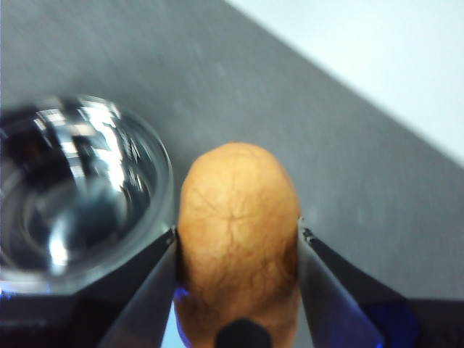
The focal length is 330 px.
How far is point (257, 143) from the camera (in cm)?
59.0
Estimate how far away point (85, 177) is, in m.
0.48
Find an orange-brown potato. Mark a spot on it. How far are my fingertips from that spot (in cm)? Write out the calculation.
Where the fingertips would meet: at (237, 236), depth ≈ 13.4 cm
Orange-brown potato: at (239, 215), depth ≈ 10.9 cm
Forward = object depth - fingertip depth = 10.9 - 13.4 = -2.5 cm
Right of the fingertips ≈ 0.1 cm
Down from the fingertips ≈ -1.2 cm
Distance = √(forward² + right² + down²) = √((-2.5)² + 0.1² + (-1.2)²) = 2.8 cm
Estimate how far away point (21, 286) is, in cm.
29.1
